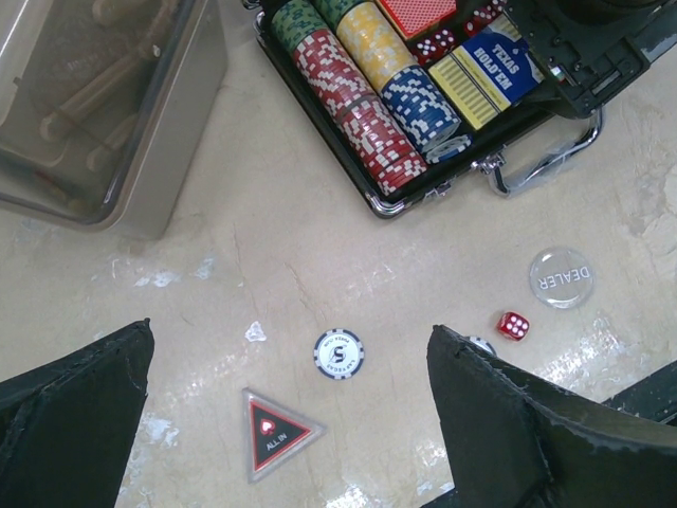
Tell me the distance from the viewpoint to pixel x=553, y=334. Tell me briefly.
372 mm.
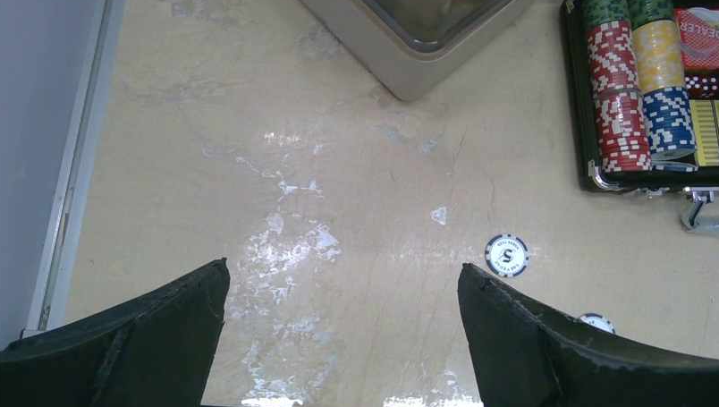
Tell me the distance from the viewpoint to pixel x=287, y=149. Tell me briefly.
375 mm.
